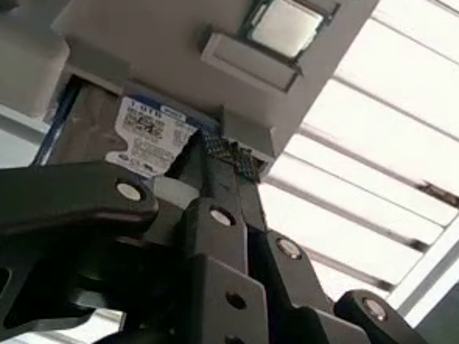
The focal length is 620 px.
Input: How wide is the small square silver processor chip, for grasping purposes?
Options: 0.8 in | 1.3 in | 2.2 in | 0.5 in
Output: 1.3 in
Input: Depth reading at the small square silver processor chip?
Options: 26.2 in | 13.2 in
Output: 13.2 in
